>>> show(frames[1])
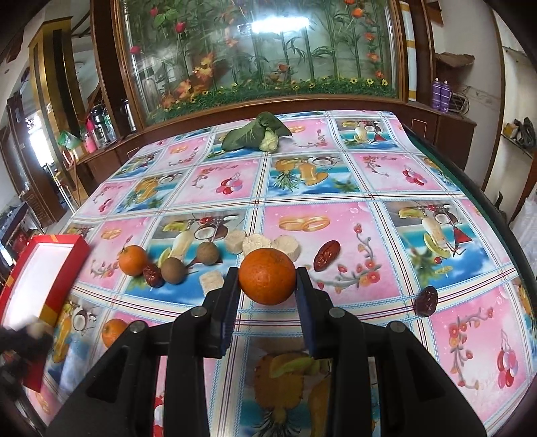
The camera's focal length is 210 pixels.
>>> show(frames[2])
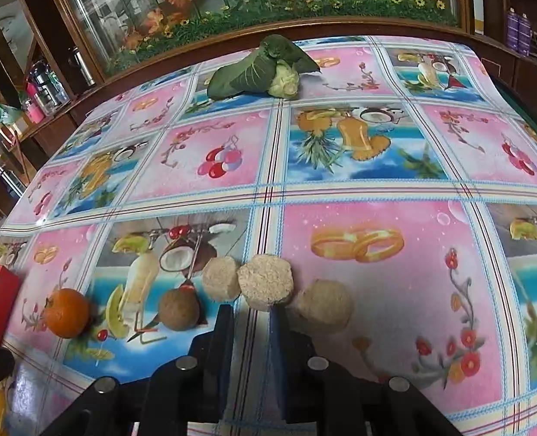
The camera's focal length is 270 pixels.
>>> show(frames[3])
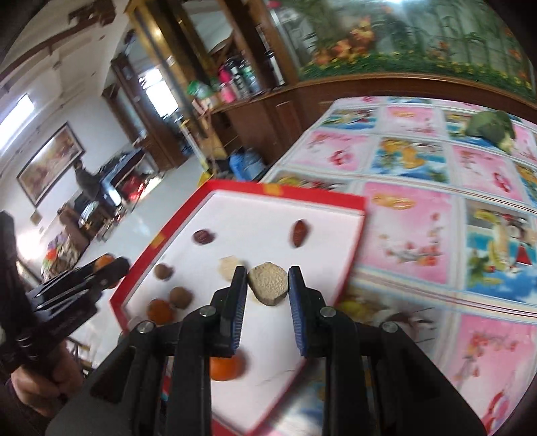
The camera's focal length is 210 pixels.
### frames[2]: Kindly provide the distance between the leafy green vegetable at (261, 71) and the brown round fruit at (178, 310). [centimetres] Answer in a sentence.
The leafy green vegetable at (261, 71) and the brown round fruit at (178, 310) are 26.6 cm apart.

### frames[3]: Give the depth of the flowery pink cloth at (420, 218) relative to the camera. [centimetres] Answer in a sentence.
Seen from the camera, the flowery pink cloth at (420, 218) lies at a depth of 18.6 cm.

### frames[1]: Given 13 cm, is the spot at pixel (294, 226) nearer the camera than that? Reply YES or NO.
NO.

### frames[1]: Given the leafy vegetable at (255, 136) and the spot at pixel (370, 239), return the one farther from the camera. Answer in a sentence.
Given the leafy vegetable at (255, 136) and the spot at pixel (370, 239), the farther one from the lens is the leafy vegetable at (255, 136).

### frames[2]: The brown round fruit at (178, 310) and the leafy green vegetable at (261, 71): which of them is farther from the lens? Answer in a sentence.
Comparing the brown round fruit at (178, 310) with the leafy green vegetable at (261, 71), the object at greater depth is the leafy green vegetable.

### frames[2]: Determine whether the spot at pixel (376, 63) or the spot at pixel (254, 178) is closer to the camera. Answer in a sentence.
Weighing the spot at pixel (376, 63) against the spot at pixel (254, 178) for camera distance, the nearer is the spot at pixel (254, 178).

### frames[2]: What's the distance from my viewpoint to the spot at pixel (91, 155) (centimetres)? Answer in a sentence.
The range from the camera to the spot at pixel (91, 155) is 33.6 cm.

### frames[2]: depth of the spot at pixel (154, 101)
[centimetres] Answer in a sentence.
Measured from the camera, the spot at pixel (154, 101) is 39.1 cm away.

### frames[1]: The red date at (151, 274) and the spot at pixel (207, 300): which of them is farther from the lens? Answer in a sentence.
Seen from the camera, of the red date at (151, 274) and the spot at pixel (207, 300) the further one is the red date at (151, 274).

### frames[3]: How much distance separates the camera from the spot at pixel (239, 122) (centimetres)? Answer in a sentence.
Seen from the camera, the spot at pixel (239, 122) lies at a depth of 153.8 cm.

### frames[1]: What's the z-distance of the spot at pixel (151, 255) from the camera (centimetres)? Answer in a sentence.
The estimated depth of the spot at pixel (151, 255) from the camera is 21.5 cm.

